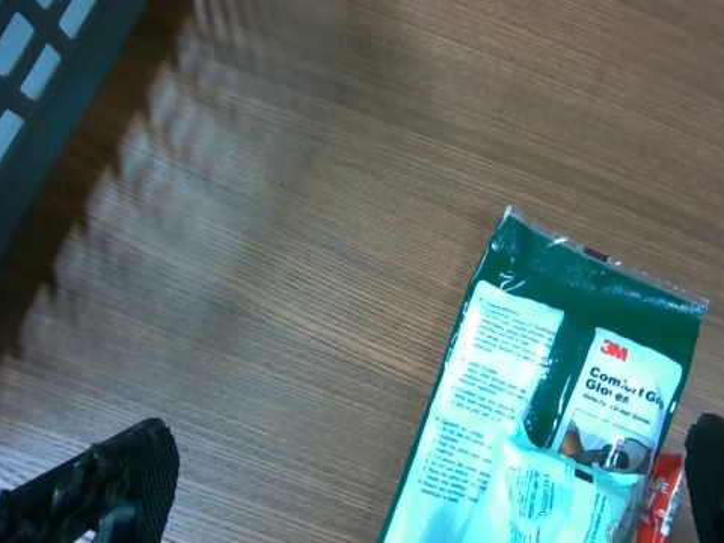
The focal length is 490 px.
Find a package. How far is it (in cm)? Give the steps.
Position in the image: (570, 353)
Endpoints: (440, 372), (658, 448)
Apparent size = sqrt((658 - 440)^2 + (448 - 372)^2) = 231 px
Real size ≈ 12.7 cm
Distance from the camera = focal length * real size / apparent size = 490 * 12.7 / 231 = 26.9 cm
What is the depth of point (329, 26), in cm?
30.8
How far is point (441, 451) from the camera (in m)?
0.251
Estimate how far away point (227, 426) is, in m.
0.262
